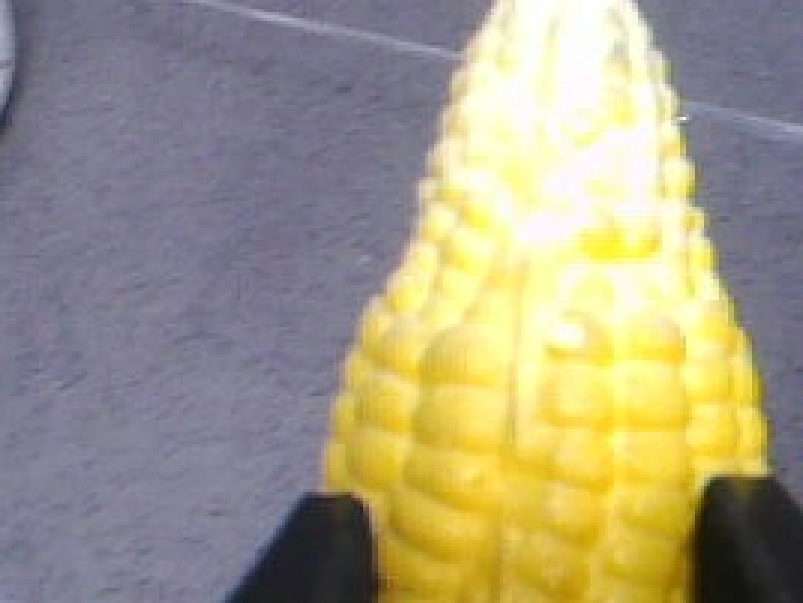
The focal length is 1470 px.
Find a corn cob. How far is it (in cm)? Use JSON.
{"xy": [549, 388], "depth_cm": 11.3}
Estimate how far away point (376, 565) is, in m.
0.112
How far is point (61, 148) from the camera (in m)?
0.726
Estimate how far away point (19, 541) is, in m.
0.578
